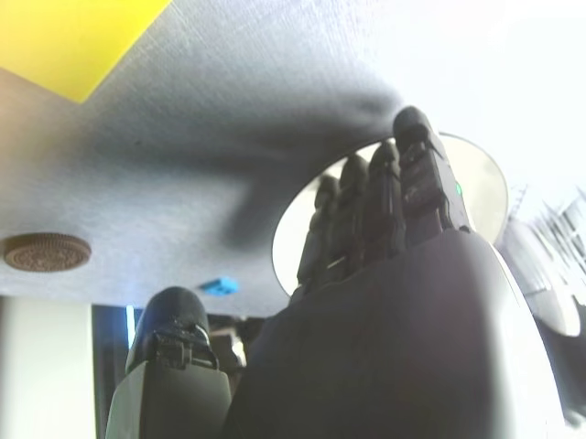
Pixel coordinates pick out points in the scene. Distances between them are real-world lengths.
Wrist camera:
pixel (37, 252) / pixel (479, 105) distance ... 286 mm.
depth of pixel (20, 82) ... 96 mm.
front-most of pixel (37, 252), pixel (208, 144) ... Pixel (208, 144).
closest to lens, pixel (479, 105) or pixel (451, 66) ... Pixel (451, 66).
straight-line distance pixel (208, 144) to pixel (291, 147) ... 46 mm.
true distance pixel (480, 34) to pixel (451, 66) ... 17 mm.
